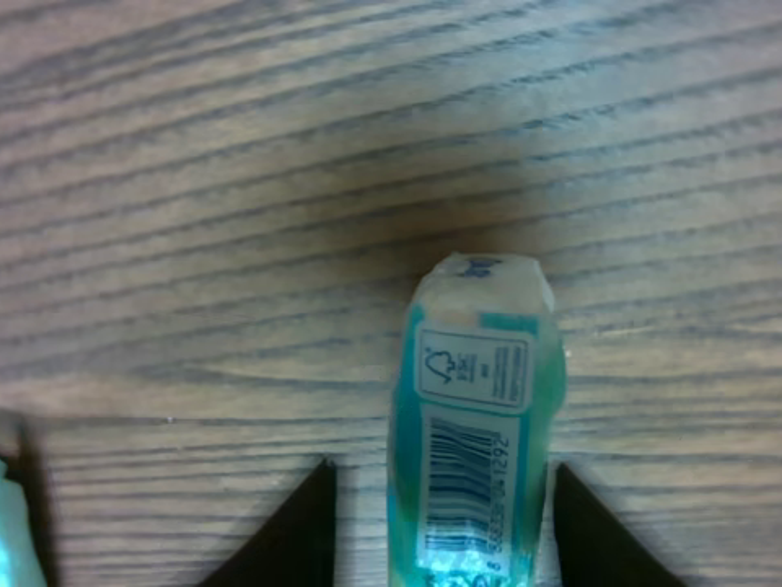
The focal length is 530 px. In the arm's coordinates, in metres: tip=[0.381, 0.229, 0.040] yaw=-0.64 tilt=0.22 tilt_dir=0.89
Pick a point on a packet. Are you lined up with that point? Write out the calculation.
Packet: at (481, 390)
Spot straight below the gripper: (458, 484)
Gap right in the picture ~ 0.003 m
Gap up in the picture ~ 0.022 m
Picture right, in the arm's axes = (cos(yaw), sin(yaw)) = (cos(-0.64), sin(-0.64)) = (0.802, -0.597)
Picture up, in the arm's axes = (-sin(yaw), cos(yaw)) = (0.597, 0.802)
Move = gap right * picture right + gap up * picture up = 0.003 * (0.802, -0.597) + 0.022 * (0.597, 0.802) = (0.016, 0.016) m
Goal = tip + move = (0.381, 0.229) + (0.016, 0.016) = (0.397, 0.245) m
Length of the move = sqrt(0.016**2 + 0.016**2) = 0.023 m
Lined up (within 0.02 m)? 0.023 >= 0.02, so no
